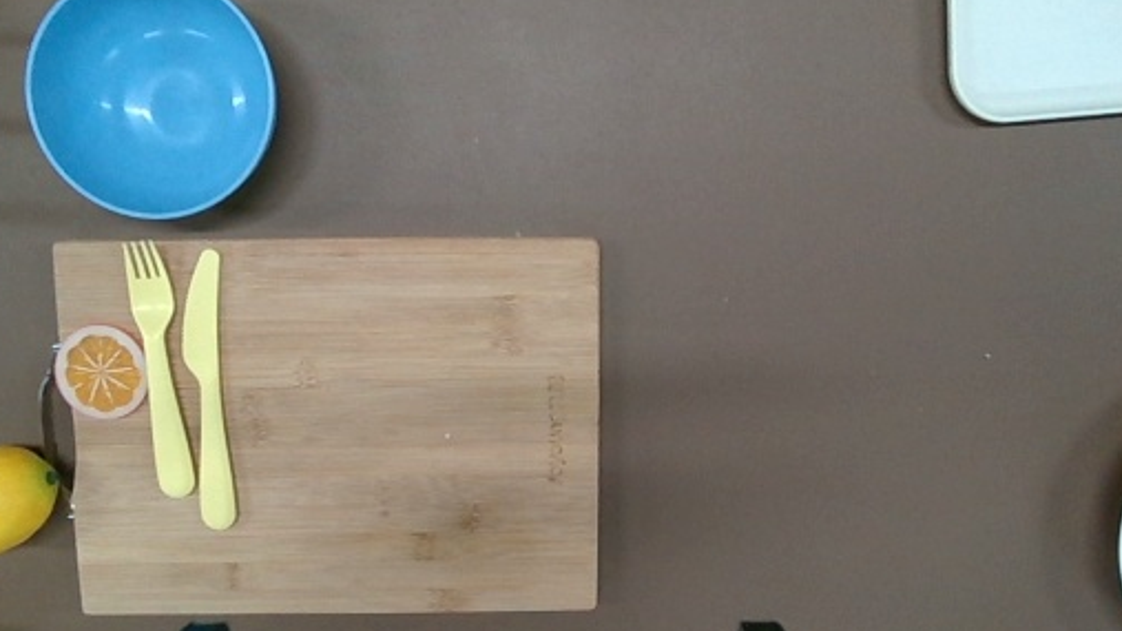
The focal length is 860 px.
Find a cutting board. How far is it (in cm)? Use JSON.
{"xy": [412, 375], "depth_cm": 52.9}
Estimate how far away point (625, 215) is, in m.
0.533
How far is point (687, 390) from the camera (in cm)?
54.8
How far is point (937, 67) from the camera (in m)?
0.526
